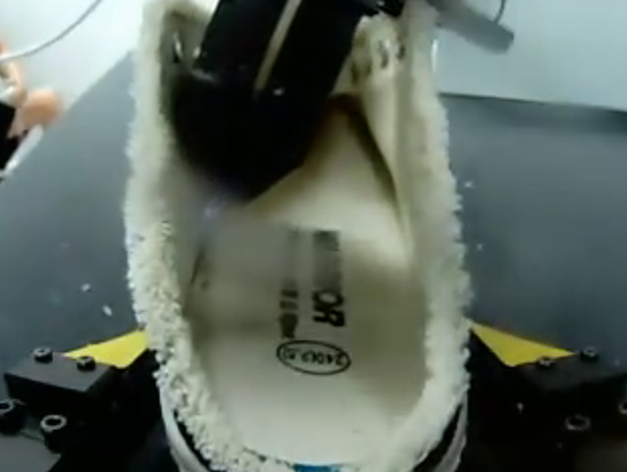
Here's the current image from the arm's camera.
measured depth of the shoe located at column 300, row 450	0.077 meters.
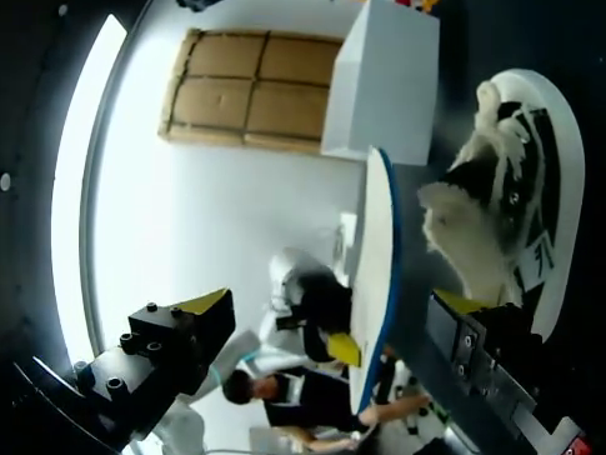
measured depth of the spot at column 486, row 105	0.152 meters.
